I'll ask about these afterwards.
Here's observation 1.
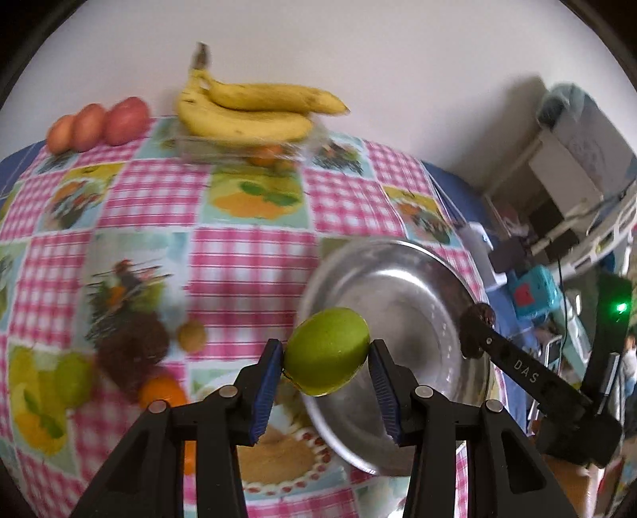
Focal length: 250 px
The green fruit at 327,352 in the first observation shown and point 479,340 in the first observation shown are 5.8 inches apart.
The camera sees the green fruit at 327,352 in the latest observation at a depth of 4.2 inches.
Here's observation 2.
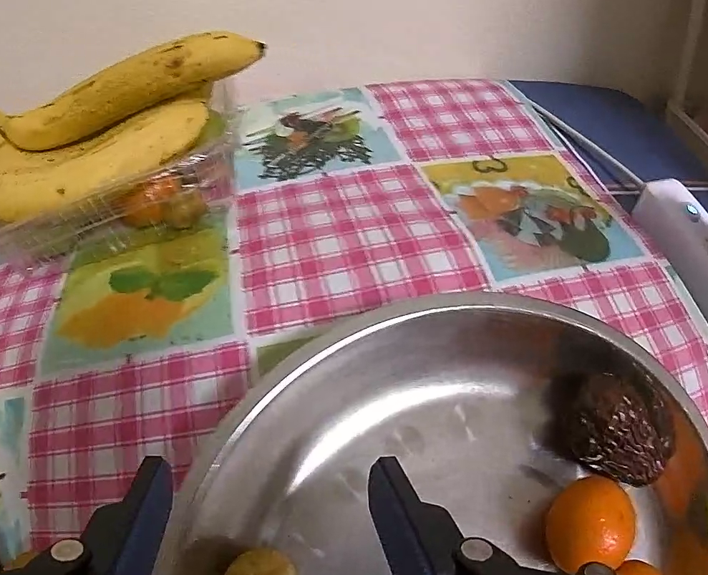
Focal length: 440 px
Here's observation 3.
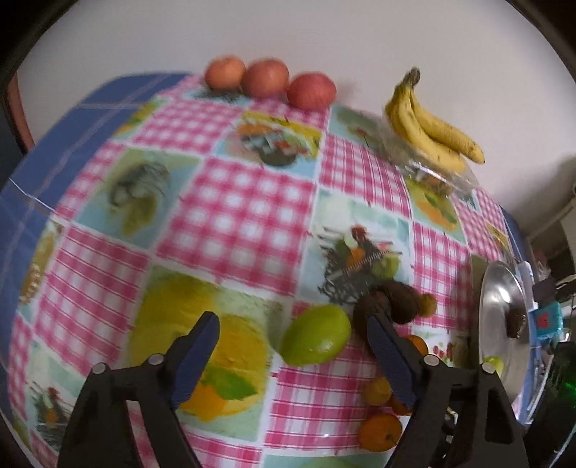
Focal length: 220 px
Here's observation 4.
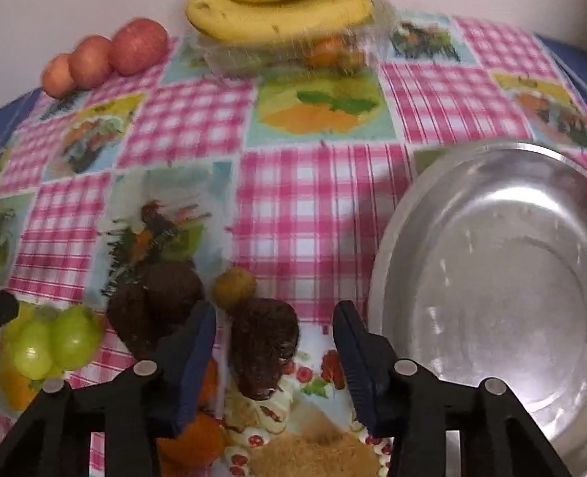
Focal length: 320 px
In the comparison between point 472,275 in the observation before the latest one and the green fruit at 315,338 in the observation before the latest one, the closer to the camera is the green fruit at 315,338 in the observation before the latest one.
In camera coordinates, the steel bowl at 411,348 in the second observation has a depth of 7.0 inches.
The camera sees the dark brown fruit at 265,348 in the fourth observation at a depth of 5.9 inches.
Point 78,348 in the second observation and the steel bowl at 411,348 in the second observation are 6.8 inches apart.
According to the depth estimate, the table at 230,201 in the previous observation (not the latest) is 7.8 inches from the camera.
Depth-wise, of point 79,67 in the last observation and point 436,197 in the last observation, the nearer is point 436,197 in the last observation.
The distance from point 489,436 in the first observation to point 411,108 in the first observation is 19.3 inches.
